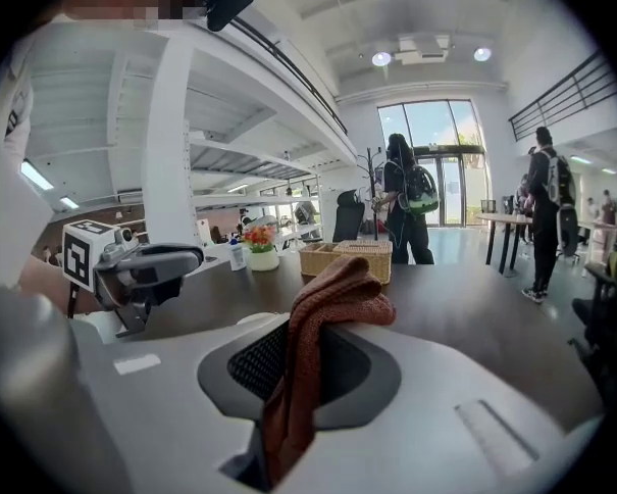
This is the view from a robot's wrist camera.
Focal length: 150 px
From the lens, pixel (341, 138) is about 3.4 m away.
Of pixel (296, 129) and pixel (345, 235), the one in front from the camera's view is pixel (345, 235).
From where the picture was taken, pixel (429, 144) is about 3.6 m away.
From the viewpoint of this photo, pixel (201, 160) is 1.2 m away.
The distance between the lens and pixel (252, 159) is 1.4 m.
The camera sees pixel (374, 137) at a depth of 4.2 m.
The distance from pixel (201, 160) to pixel (429, 144) is 6.0 m.
